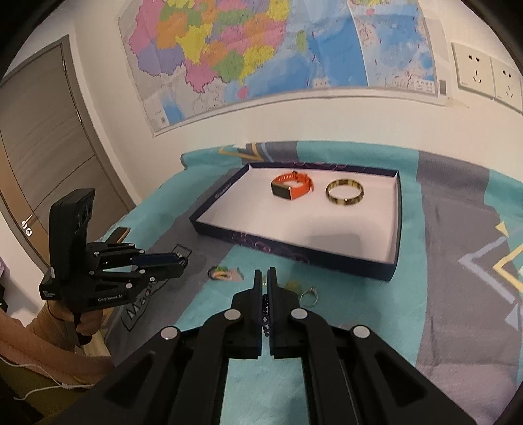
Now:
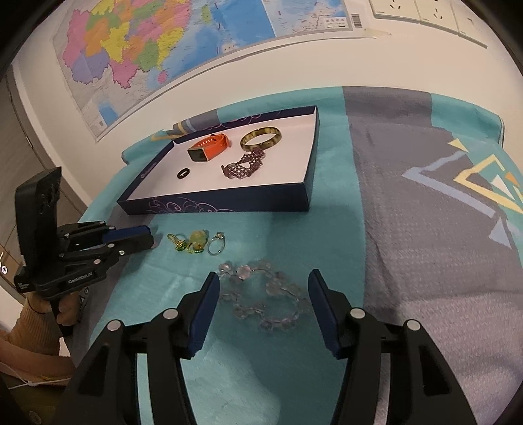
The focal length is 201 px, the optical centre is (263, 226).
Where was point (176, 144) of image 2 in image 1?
[251, 168]
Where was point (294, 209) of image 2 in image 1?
[379, 278]
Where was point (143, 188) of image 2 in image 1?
[214, 210]
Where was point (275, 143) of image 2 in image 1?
[358, 201]
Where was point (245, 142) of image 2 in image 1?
[330, 191]
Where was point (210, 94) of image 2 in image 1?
[292, 124]
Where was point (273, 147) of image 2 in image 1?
[357, 205]
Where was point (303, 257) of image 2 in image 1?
[382, 322]
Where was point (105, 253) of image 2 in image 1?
moved
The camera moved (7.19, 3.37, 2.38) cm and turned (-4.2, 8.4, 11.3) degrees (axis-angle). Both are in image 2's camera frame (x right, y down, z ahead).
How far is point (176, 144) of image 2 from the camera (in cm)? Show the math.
In image 1: (251, 168)
Lens distortion: too large to triangulate
Estimated depth ≈ 37.0 cm
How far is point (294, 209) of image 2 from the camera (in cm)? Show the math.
In image 1: (379, 278)
Lens distortion: too large to triangulate
Estimated depth ≈ 17.1 cm
